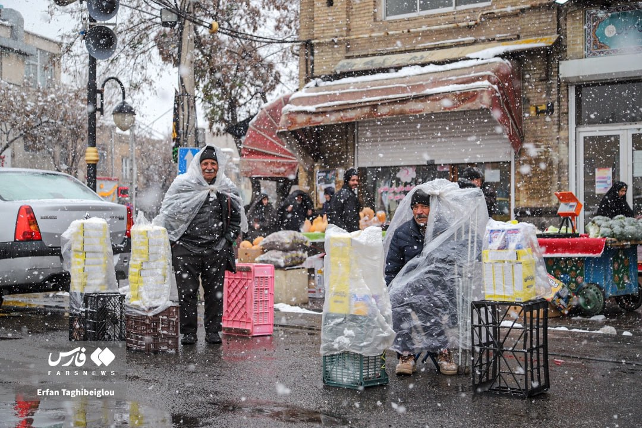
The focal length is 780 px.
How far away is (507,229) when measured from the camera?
580 cm

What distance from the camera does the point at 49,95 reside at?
1481 inches

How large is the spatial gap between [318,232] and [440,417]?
27.6 ft

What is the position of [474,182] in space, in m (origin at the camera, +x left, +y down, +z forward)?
(-1.58, -0.33, 8.07)

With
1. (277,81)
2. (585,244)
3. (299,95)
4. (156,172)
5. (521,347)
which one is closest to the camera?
(521,347)

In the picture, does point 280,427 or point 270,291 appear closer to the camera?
point 280,427

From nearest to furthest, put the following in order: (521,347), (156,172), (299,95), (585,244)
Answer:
1. (521,347)
2. (585,244)
3. (299,95)
4. (156,172)

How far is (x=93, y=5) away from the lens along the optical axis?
14.1m

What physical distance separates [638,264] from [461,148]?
481 cm

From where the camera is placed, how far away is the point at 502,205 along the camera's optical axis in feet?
50.2

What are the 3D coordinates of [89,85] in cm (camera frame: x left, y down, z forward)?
(440, -243, 1483)

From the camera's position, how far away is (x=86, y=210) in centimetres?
977

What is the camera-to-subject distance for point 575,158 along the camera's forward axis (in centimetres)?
1447

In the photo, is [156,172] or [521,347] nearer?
[521,347]

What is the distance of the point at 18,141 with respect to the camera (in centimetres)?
4388

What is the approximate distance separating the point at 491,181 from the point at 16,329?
9.60m

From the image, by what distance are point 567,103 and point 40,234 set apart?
383 inches

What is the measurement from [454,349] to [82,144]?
39.3 m

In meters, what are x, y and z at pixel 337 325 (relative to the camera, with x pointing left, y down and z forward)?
(-0.13, 0.86, 6.00)

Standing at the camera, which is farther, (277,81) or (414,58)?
(277,81)

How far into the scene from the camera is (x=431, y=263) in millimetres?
6547

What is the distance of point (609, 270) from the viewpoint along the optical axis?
1033 centimetres

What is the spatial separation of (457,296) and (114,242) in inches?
211
